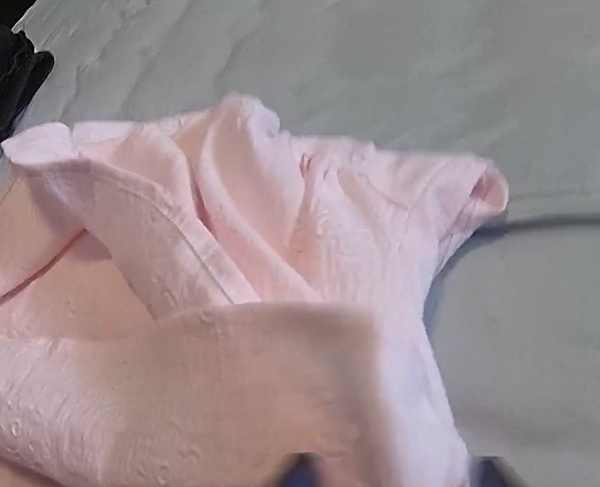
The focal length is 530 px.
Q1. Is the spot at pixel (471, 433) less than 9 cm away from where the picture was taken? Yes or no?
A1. no

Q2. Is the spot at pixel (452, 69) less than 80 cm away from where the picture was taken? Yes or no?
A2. yes

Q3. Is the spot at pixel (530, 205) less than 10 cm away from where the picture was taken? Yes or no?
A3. no

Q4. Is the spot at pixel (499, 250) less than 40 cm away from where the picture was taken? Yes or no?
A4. yes

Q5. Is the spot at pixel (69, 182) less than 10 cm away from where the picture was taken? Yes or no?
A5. no

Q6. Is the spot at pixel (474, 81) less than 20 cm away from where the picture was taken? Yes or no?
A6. no

